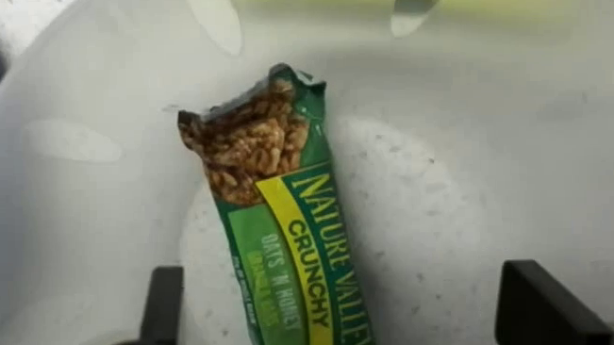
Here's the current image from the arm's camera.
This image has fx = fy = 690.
How far away does the surface at (462,232) sit from the point where this was shot (cm)?
Roughly 24.9 centimeters.
The surface at (325,170) and the surface at (491,243): which one is nearer to the camera?
The surface at (325,170).
which one closer to camera, the surface at (385,135) or the surface at (277,81)?
The surface at (277,81).
What's the as-the-crow-flies distance from the surface at (479,295) to the surface at (462,232) (cm)?
Roughly 2.2 centimeters.
If I drew a straight line from the surface at (277,81) to the surface at (325,170), how long would it be (cm)?
Roughly 2.9 centimeters.
Next, the distance between the surface at (491,243) and the surface at (385,135). [cm]
Roughly 5.1 centimeters.
How far from the camera would you say the surface at (505,148) is (cm)?
Roughly 22.7 centimeters.
What's the depth to the surface at (479,295) (cm)?
Roughly 24.6 centimeters.
